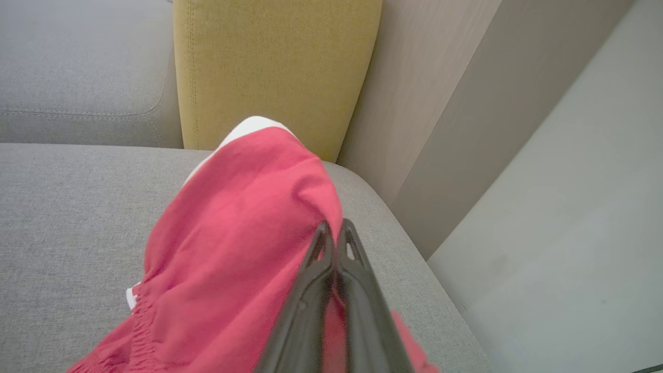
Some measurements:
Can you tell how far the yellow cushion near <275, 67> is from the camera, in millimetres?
around 400 mm

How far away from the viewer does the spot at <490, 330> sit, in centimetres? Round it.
around 49 cm

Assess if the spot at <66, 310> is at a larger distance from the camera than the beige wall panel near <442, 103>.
no

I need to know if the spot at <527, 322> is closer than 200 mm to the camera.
no

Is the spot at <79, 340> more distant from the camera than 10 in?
no

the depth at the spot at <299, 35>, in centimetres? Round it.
around 39 cm

